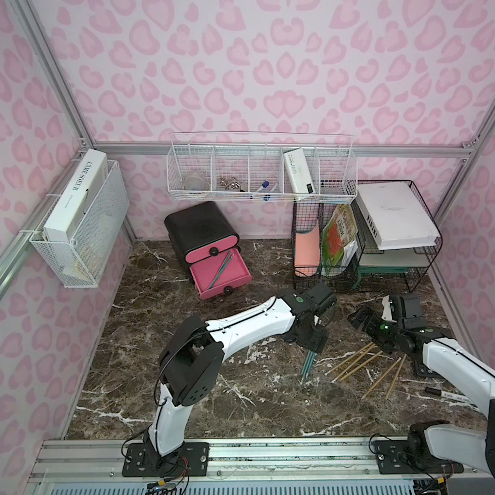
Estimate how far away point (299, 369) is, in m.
0.894
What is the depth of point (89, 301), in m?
0.991
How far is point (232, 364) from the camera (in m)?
0.909
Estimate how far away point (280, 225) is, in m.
1.231
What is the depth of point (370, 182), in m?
1.067
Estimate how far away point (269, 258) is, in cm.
117.2
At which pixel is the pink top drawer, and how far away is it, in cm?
(230, 241), 100.3 cm
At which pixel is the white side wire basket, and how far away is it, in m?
(82, 262), 0.741 m
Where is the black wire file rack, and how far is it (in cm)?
(328, 242), 111.9 cm
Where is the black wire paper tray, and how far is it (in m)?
(397, 231), 0.903 m
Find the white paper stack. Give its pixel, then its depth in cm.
(394, 214), 95.1 cm
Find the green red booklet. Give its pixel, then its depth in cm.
(340, 238), 103.7 cm
